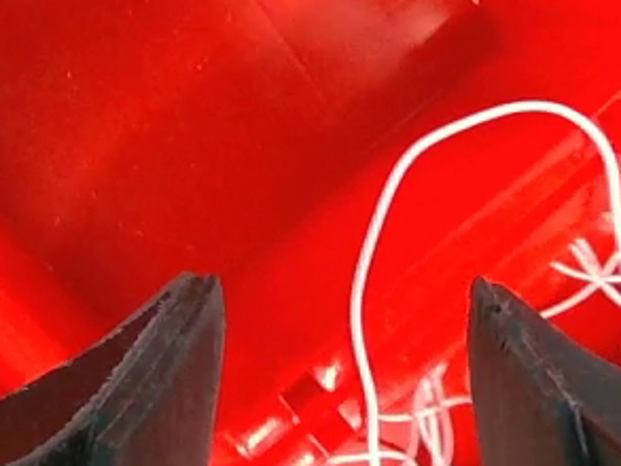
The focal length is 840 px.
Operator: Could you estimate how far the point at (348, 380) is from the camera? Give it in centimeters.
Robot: Approximately 16.5 centimeters.
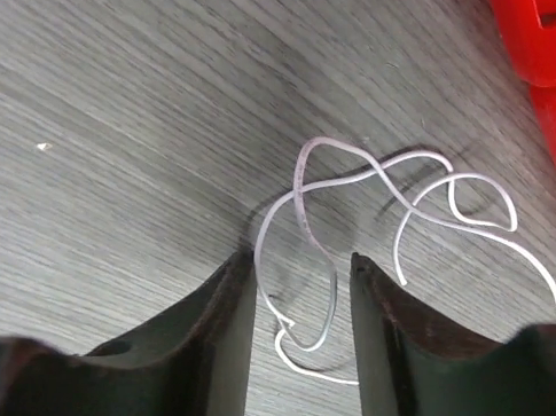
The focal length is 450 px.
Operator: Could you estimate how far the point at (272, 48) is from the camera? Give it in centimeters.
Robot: Approximately 11.5 centimeters.
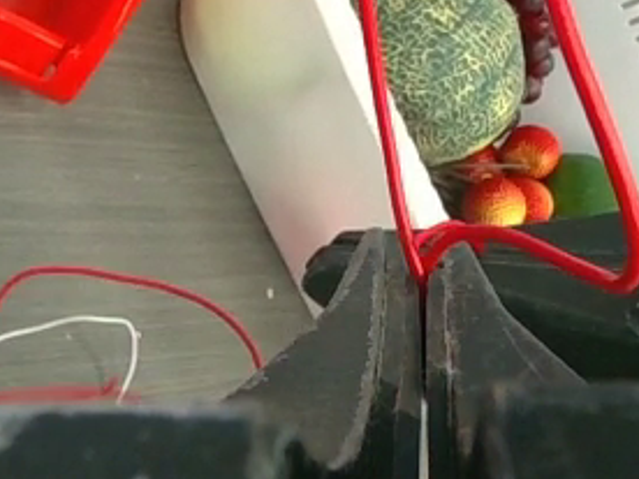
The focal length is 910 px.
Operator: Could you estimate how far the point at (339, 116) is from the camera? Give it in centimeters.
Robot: Approximately 39.8 centimeters.
